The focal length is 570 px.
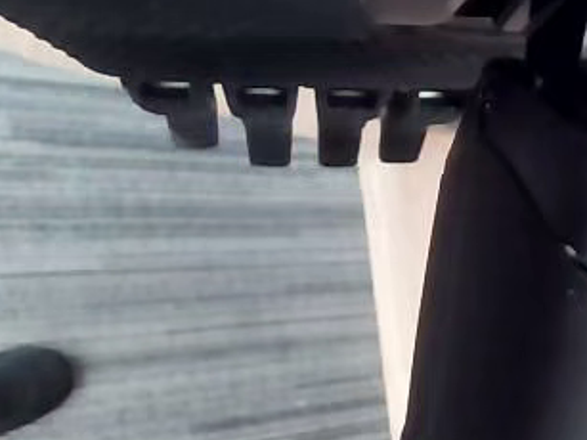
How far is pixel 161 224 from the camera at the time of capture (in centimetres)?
62.7

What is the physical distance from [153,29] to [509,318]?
0.050 m

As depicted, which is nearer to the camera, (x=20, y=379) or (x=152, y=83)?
(x=152, y=83)

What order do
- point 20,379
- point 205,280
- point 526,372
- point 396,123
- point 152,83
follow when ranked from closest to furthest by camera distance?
point 526,372, point 152,83, point 396,123, point 20,379, point 205,280

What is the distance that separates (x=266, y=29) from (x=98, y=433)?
0.572 meters

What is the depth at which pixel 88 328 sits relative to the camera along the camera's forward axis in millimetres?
580

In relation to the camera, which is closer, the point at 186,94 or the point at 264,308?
the point at 186,94

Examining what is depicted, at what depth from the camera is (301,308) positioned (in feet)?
2.136

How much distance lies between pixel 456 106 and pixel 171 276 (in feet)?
1.723

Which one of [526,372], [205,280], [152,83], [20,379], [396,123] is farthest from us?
[205,280]

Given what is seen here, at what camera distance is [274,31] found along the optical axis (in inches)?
2.52

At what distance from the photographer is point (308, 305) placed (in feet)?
2.147

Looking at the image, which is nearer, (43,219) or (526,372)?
(526,372)

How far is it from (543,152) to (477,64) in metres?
0.061

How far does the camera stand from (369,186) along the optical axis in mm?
701

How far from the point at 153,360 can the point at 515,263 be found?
1.920ft

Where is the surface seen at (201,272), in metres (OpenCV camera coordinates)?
(-0.098, 0.057, 0.627)

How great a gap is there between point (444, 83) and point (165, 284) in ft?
1.769

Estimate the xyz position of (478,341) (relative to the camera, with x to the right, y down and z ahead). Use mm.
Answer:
(16, 10, 47)

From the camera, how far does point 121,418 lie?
0.567 meters

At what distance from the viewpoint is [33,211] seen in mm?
592

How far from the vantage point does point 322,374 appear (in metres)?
0.639

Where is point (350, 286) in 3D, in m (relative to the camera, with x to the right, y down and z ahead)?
(0.068, 0.079, 0.677)
